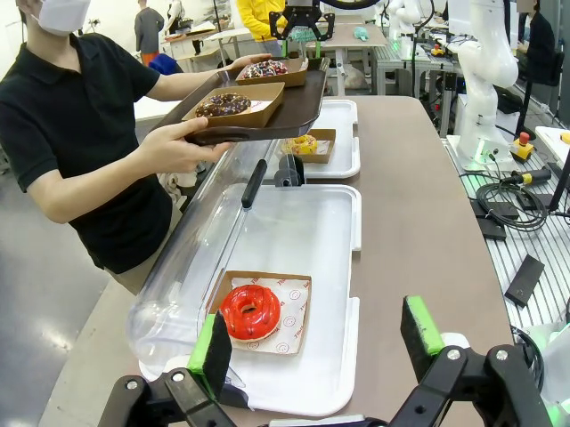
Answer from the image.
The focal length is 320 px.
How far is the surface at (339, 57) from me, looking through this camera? 224.3 cm
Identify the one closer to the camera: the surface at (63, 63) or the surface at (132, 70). The surface at (63, 63)
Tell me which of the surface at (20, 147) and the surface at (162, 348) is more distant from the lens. The surface at (20, 147)
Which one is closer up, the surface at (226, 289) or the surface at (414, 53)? The surface at (226, 289)
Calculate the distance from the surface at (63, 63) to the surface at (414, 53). 229.6 cm
